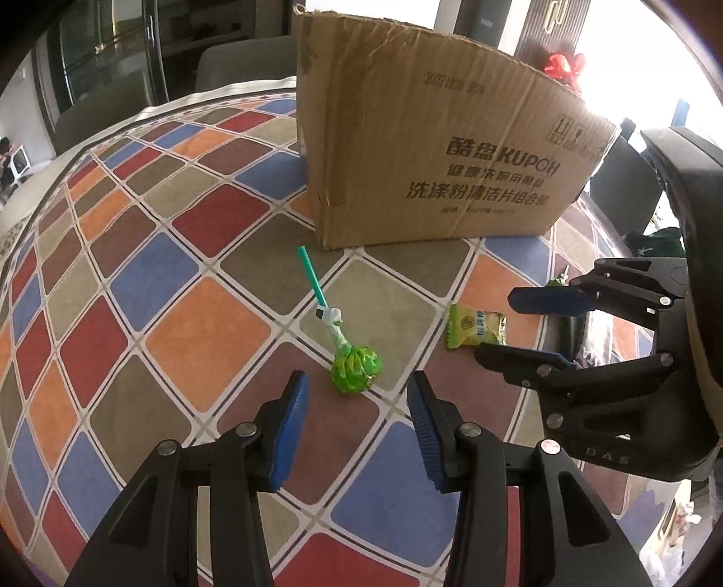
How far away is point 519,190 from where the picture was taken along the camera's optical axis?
164 mm

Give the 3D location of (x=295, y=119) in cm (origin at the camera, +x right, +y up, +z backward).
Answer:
(-8.5, 25.2, -30.5)

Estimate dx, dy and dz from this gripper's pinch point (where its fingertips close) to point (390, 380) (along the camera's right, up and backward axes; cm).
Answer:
(1.8, -0.6, -2.0)

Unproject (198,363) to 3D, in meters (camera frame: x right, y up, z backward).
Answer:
(-0.094, -0.033, -0.142)

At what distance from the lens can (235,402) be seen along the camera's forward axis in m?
0.14

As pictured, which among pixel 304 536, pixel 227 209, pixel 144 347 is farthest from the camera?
pixel 227 209

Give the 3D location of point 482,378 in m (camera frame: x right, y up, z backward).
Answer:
(0.077, -0.044, -0.156)

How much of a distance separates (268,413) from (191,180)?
25.5cm

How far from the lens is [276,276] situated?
0.18 meters

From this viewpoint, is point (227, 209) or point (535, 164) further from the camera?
point (227, 209)

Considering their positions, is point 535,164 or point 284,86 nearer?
point 535,164

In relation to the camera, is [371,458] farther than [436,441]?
Yes

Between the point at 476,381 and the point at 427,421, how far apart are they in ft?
0.28

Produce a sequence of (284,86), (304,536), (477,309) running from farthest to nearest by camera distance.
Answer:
(284,86)
(477,309)
(304,536)

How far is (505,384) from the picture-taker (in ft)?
0.51

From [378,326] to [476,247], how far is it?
0.11 meters

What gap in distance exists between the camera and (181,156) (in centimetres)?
24.9

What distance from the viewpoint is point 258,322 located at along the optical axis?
160 millimetres

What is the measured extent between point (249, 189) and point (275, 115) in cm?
19.3

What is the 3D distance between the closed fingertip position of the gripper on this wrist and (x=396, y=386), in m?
0.03

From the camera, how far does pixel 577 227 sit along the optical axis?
0.26m

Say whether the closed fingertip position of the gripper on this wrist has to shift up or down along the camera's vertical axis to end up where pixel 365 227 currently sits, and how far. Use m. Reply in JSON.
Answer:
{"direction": "up", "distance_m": 0.086}

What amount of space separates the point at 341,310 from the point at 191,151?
0.29m

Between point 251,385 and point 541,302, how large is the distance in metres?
0.17

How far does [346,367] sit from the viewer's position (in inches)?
5.10

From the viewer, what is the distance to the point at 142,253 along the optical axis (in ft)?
0.57

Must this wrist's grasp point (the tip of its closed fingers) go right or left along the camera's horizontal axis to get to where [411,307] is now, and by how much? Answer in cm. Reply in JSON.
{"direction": "right", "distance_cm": 3.4}
